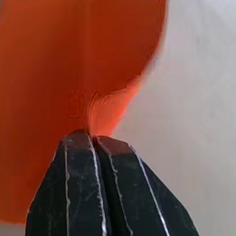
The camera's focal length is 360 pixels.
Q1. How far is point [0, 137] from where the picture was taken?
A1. About 10.0cm from the camera.

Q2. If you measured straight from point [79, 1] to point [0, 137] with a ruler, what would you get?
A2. They're about 6.5cm apart.

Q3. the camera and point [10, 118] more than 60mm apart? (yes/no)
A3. yes

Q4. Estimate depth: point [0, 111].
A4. Roughly 10.2cm.

